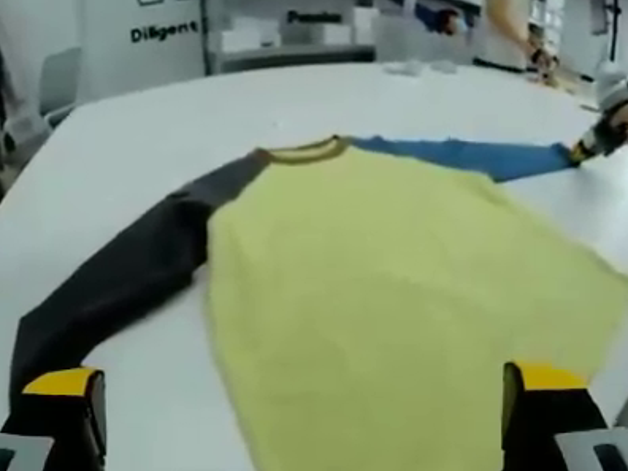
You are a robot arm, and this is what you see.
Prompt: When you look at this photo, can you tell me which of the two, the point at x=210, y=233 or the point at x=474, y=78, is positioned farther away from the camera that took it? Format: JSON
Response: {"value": "point at x=474, y=78"}

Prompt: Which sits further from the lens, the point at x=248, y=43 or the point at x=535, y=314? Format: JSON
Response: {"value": "point at x=248, y=43"}

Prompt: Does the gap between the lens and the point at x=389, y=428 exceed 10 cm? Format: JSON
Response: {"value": true}

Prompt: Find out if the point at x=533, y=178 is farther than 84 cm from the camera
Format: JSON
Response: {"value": false}

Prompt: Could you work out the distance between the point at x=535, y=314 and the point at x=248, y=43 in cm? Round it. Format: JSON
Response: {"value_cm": 221}

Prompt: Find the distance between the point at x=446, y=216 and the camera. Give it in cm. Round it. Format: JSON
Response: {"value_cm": 33}

